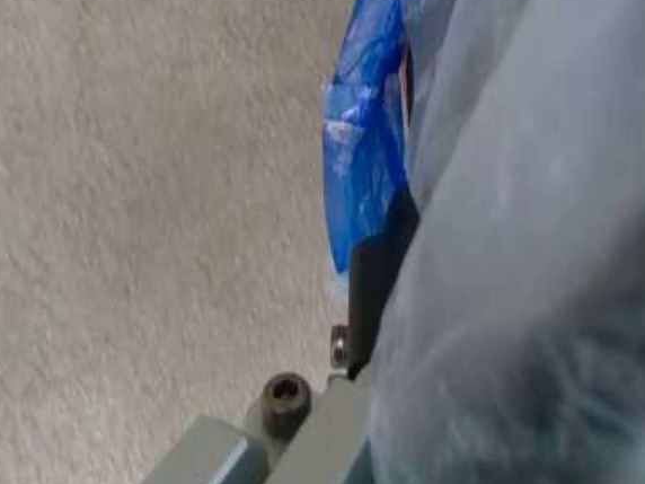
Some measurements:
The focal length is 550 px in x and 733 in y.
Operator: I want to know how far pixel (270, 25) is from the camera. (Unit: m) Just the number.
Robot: 0.329
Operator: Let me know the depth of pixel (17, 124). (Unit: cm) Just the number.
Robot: 30.3
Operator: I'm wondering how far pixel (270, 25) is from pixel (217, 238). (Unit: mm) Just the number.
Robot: 101
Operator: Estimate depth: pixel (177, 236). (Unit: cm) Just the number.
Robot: 32.9
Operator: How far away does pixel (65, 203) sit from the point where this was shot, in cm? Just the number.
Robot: 31.2
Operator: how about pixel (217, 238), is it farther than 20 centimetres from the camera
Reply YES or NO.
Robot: YES.
